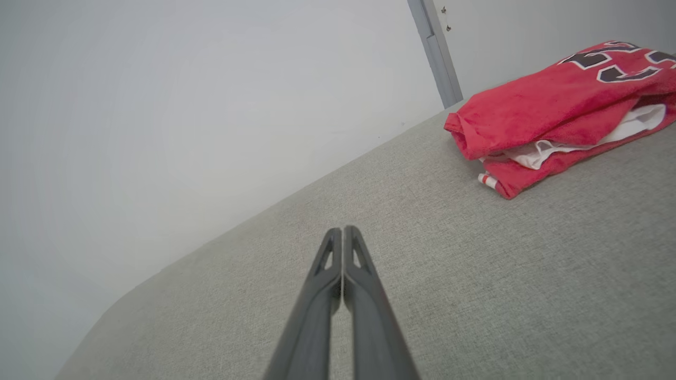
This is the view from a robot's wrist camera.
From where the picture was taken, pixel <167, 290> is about 45.1 centimetres away.
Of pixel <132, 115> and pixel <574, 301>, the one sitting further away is pixel <132, 115>.
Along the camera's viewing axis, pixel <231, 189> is 66.8 centimetres out.
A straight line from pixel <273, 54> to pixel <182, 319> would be 50.7 centimetres long.
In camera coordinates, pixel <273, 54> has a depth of 54.3 centimetres.
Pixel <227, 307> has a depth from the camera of 30.7 centimetres.
